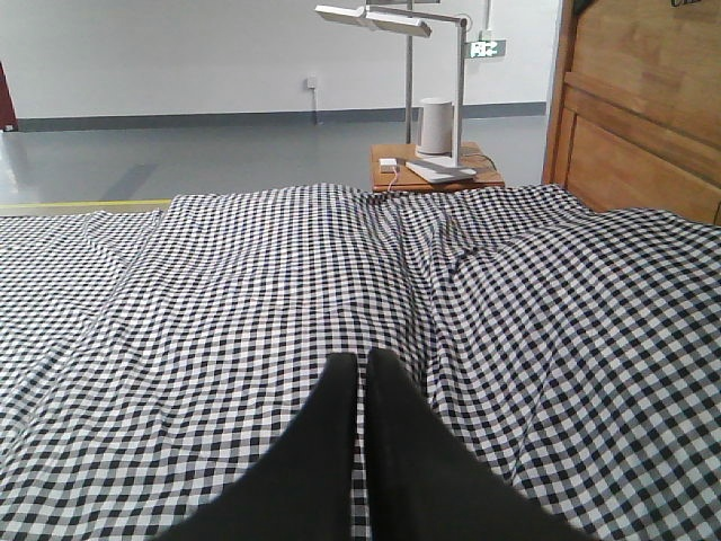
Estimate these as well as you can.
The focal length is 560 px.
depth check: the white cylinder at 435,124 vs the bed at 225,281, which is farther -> the white cylinder
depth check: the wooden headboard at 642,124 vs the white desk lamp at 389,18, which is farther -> the white desk lamp
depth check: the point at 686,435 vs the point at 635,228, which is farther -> the point at 635,228
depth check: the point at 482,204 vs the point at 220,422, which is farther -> the point at 482,204
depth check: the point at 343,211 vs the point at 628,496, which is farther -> the point at 343,211
